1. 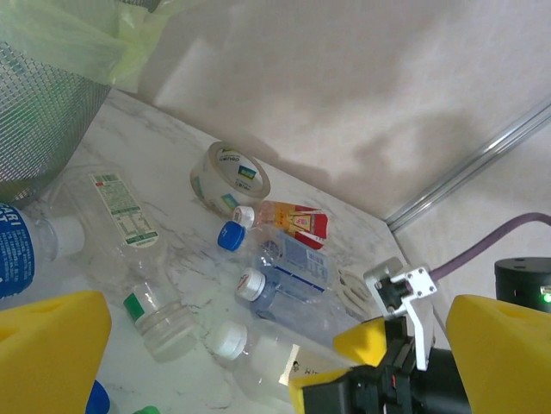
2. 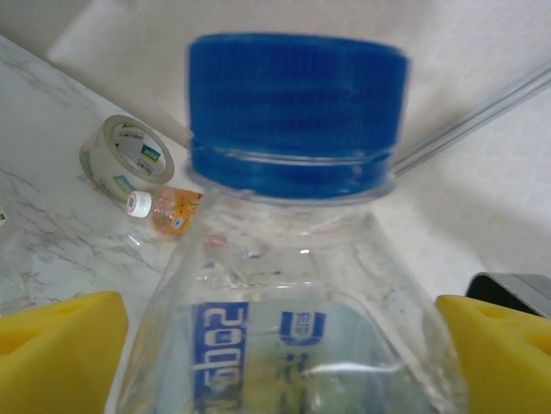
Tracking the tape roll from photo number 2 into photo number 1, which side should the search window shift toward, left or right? right
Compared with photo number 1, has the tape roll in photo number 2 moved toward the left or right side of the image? left
